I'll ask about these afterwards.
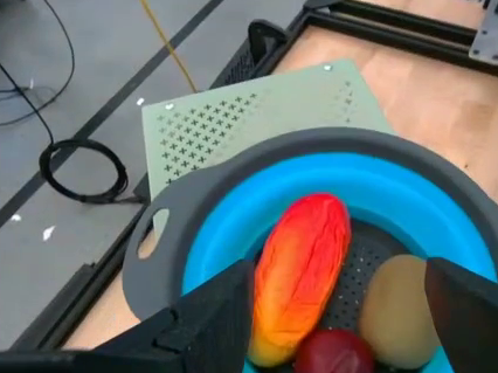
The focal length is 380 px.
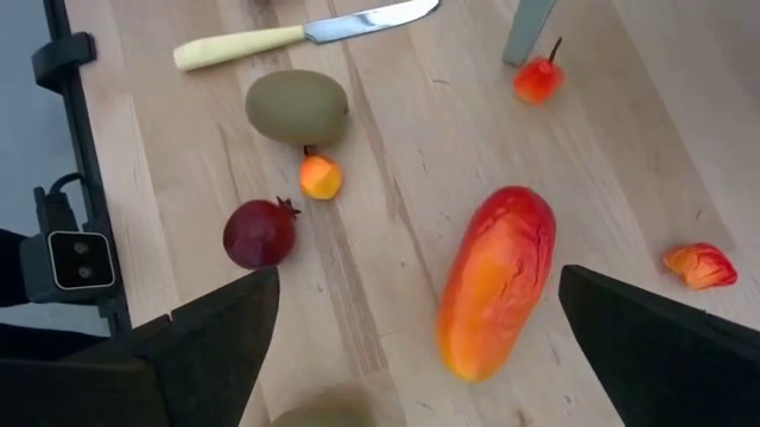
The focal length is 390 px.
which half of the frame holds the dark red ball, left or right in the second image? Left.
